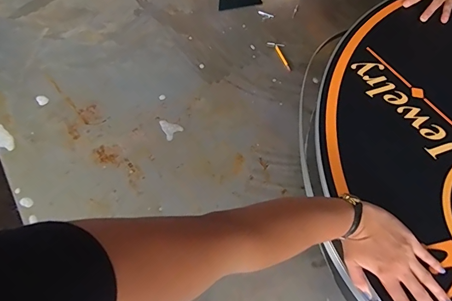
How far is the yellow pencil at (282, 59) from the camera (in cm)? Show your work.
Opposite edges: (275, 44), (289, 71)
Actual size across the line of sight ≈ 7.5 cm
Size in pixels = √((289 - 275)² + (71 - 44)²) = 30 px
Focal length ≈ 360 px
Distance = focal length × actual size / size in pixels = 360 × 7.5 / 30 = 90.0 cm
